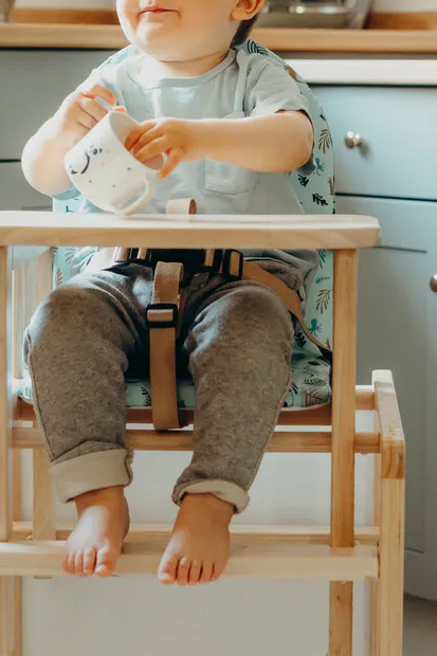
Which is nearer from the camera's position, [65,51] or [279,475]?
[279,475]

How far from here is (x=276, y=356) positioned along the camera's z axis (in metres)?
1.66

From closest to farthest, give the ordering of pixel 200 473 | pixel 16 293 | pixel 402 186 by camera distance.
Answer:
pixel 200 473 → pixel 16 293 → pixel 402 186

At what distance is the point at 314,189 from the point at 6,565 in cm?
52

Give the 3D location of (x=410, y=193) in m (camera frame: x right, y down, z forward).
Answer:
(0.27, -0.19, 2.50)

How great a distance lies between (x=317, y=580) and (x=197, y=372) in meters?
0.25

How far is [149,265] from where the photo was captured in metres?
1.80

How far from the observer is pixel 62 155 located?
1729 mm

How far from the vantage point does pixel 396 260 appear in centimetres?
254

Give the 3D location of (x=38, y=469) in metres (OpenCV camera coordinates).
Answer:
(-0.19, 0.15, 1.88)

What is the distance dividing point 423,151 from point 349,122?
0.14 m

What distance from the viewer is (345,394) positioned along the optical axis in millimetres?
1672

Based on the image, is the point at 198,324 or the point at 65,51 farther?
the point at 65,51

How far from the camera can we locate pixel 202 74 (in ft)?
6.05

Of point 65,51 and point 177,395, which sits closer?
point 177,395

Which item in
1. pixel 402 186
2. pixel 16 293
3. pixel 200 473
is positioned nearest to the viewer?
pixel 200 473

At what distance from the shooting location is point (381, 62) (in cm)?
248

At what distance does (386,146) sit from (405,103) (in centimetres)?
7

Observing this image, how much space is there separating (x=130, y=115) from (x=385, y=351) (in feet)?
2.90

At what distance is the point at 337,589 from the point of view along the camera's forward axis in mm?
1806

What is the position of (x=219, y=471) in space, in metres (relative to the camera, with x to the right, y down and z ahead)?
(0.00, 0.13, 1.61)

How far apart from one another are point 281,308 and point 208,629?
0.48 meters

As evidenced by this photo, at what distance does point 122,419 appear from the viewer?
1.67m
